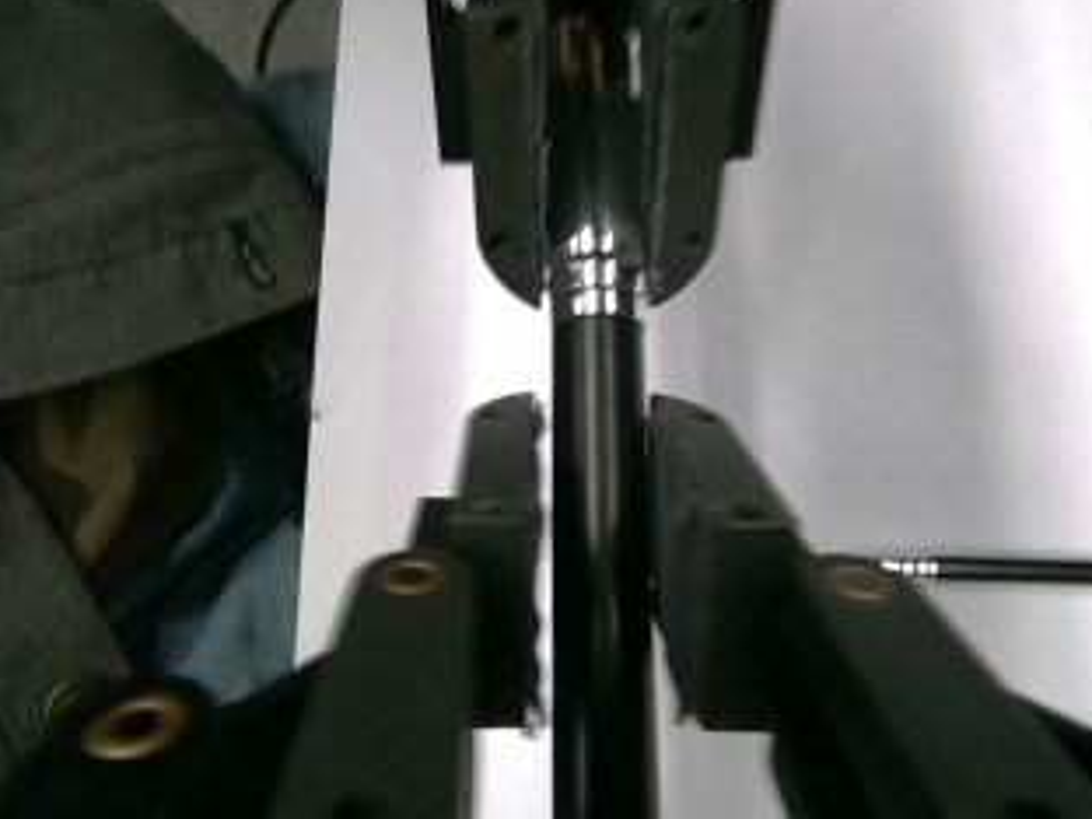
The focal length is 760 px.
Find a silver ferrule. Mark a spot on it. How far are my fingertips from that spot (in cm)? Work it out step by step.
Where the fingertips would meet: at (573, 457), depth ≈ 11.2 cm
Silver ferrule: at (593, 267), depth ≈ 9.7 cm
Forward = object depth - fingertip depth = 9.7 - 11.2 = -1.5 cm
Right of the fingertips ≈ 0.1 cm
Down from the fingertips ≈ -2.5 cm
Distance = √(forward² + right² + down²) = √((-1.5)² + 0.1² + (-2.5)²) = 2.9 cm
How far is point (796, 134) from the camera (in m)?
0.214
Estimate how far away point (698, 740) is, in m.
0.176
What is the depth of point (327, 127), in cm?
31.0
